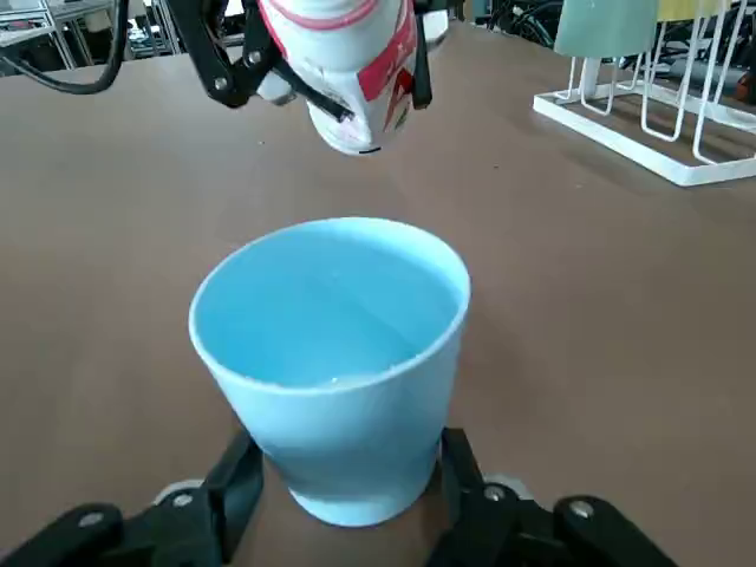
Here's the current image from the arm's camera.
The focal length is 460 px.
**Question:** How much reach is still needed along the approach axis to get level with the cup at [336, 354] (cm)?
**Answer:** 2.7 centimetres

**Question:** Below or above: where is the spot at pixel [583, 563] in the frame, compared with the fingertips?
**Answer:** below

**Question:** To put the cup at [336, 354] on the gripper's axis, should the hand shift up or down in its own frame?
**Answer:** up

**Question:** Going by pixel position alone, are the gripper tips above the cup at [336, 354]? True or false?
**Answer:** false

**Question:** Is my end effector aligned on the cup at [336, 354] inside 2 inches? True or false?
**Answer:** true

